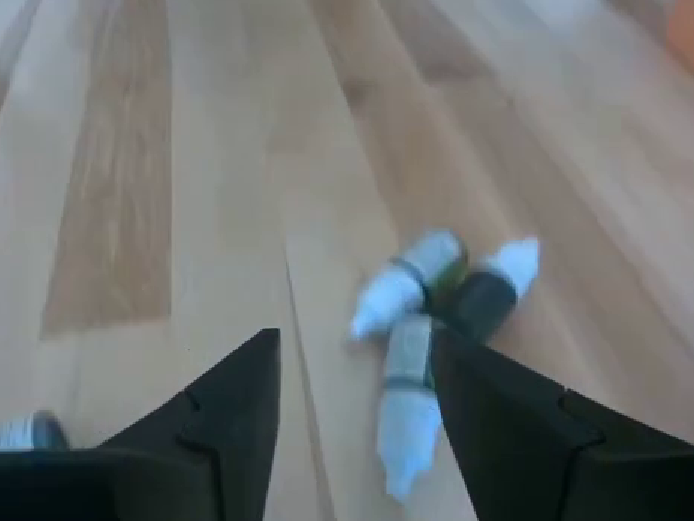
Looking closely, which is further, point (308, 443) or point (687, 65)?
point (687, 65)

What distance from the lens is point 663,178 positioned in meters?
0.21

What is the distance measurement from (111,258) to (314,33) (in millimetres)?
186

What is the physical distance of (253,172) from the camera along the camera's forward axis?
0.21m

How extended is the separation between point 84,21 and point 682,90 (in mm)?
348

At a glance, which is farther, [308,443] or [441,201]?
[441,201]

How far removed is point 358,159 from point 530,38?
0.468 ft

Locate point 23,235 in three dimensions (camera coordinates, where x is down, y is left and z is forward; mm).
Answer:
(-10, 134, 190)

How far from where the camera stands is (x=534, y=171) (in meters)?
0.21

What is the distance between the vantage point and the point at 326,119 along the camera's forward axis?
23.8 centimetres

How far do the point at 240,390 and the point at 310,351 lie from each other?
0.09m

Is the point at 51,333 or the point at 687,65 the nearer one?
the point at 51,333

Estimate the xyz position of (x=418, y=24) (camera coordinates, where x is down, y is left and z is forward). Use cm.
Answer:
(-14.1, -4.2, 29.5)

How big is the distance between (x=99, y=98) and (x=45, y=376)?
162 mm

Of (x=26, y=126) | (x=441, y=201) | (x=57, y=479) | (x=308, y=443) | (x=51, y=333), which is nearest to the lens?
(x=57, y=479)

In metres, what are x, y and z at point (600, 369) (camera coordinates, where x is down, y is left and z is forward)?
(0.034, -0.079, 0.158)

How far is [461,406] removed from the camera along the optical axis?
0.09 meters

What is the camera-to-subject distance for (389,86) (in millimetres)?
255

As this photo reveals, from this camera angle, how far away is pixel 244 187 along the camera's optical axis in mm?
208

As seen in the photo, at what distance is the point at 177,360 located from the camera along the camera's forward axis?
15.8 cm

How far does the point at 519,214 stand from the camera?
19.9cm

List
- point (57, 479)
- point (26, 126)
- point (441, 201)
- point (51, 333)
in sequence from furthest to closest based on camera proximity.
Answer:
point (26, 126), point (441, 201), point (51, 333), point (57, 479)

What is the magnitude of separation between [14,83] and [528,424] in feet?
1.02
